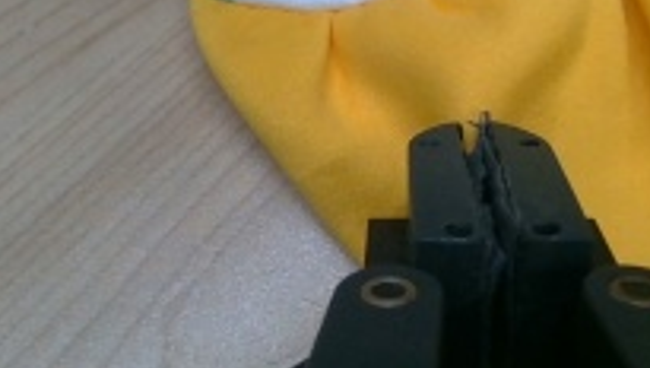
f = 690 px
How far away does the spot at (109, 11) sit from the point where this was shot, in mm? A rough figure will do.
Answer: 131 mm.
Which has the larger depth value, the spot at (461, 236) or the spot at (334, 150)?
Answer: The spot at (334, 150).
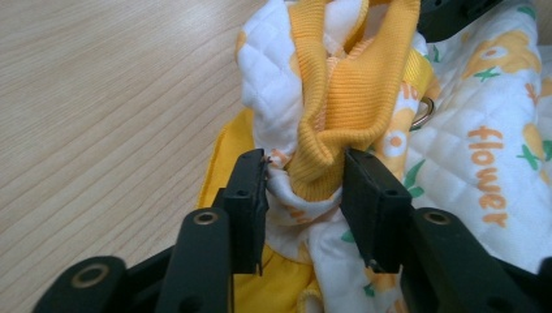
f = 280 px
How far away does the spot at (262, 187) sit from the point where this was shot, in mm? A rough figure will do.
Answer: 82 mm.
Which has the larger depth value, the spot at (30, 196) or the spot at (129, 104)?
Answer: The spot at (129, 104).
